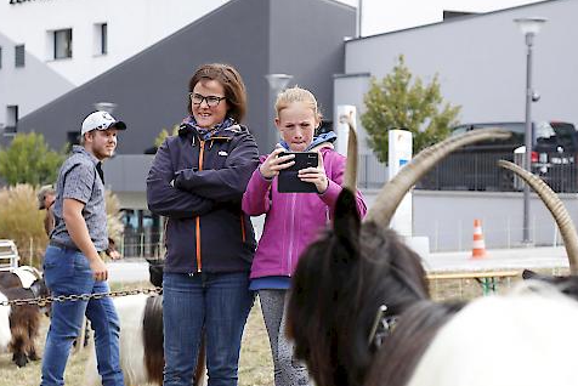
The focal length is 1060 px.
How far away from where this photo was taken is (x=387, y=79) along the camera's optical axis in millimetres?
30193

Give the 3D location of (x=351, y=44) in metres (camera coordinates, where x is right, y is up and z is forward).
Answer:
(2.14, 5.09, 36.53)

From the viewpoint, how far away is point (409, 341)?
2758 mm

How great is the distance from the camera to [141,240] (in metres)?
31.3

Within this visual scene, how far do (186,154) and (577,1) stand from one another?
25.8m

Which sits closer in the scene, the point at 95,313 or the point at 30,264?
the point at 95,313

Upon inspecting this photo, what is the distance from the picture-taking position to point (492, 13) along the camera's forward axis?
31.4m

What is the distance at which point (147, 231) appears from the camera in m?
35.9

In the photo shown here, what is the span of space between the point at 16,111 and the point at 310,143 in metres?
43.1

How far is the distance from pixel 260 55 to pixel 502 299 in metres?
33.7

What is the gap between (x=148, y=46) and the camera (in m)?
39.8

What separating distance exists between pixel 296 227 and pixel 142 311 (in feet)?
10.4

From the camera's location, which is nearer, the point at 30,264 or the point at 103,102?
the point at 30,264

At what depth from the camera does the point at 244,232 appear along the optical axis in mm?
5123

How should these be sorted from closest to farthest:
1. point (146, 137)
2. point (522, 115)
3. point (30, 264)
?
point (30, 264)
point (522, 115)
point (146, 137)

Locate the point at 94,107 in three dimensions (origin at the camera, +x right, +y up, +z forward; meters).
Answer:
(-7.66, 3.37, 41.57)

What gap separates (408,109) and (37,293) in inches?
777

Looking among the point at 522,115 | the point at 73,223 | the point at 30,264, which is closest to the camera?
the point at 73,223

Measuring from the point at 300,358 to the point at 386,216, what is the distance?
1.75ft

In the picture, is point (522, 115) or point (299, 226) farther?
point (522, 115)

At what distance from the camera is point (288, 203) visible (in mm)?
5011

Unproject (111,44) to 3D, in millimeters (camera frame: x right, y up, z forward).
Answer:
(-6922, 5792, 41210)

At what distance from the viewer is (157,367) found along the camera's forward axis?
7.70 m
